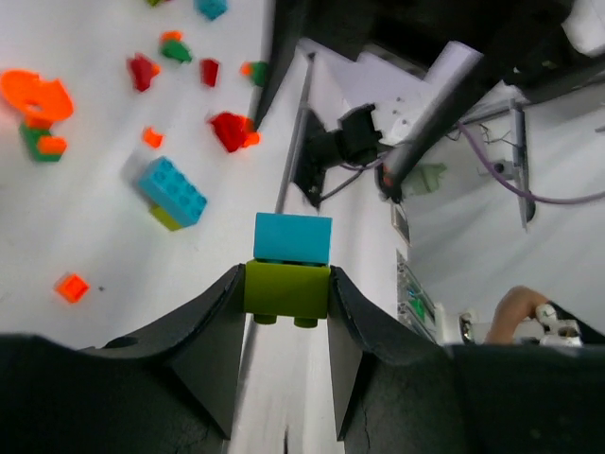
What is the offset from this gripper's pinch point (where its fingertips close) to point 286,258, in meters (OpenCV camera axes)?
(0.000, -0.006, 0.002)

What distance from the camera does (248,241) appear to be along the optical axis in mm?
475

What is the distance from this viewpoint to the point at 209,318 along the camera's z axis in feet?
0.29

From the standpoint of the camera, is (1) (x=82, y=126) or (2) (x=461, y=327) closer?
(1) (x=82, y=126)

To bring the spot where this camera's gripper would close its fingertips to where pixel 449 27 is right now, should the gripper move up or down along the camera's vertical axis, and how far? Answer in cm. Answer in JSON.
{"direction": "up", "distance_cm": 12.3}

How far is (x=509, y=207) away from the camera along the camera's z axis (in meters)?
1.32

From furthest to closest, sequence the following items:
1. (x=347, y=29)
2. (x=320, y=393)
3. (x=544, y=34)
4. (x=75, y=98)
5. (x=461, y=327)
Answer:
1. (x=461, y=327)
2. (x=320, y=393)
3. (x=75, y=98)
4. (x=347, y=29)
5. (x=544, y=34)

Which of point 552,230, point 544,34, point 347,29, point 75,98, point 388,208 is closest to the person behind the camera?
point 544,34

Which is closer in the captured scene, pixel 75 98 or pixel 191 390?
pixel 191 390

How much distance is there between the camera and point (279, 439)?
0.44 metres

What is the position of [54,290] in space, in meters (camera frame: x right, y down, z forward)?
(-0.181, 0.045, 0.269)

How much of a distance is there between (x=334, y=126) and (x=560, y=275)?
1.35 m

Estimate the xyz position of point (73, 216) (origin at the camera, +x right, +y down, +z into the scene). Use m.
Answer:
(-0.181, -0.010, 0.291)

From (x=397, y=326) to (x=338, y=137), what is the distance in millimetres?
578

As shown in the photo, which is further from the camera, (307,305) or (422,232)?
(422,232)

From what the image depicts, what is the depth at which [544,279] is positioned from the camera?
1595 millimetres

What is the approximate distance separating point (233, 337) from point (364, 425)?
59mm

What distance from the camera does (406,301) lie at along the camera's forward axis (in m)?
0.97

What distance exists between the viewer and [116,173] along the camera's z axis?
0.33 m

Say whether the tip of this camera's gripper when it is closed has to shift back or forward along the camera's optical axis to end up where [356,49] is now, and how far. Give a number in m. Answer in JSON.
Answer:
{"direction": "forward", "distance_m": 0.081}

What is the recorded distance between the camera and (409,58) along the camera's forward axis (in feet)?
0.74

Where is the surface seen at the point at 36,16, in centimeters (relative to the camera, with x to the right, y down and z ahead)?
(-21.5, -17.3, 29.8)

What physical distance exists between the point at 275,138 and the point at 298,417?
0.41 m

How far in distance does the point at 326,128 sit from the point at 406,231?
534mm

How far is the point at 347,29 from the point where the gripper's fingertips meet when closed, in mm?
158

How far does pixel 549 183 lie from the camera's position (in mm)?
1189

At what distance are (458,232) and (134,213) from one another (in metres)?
1.36
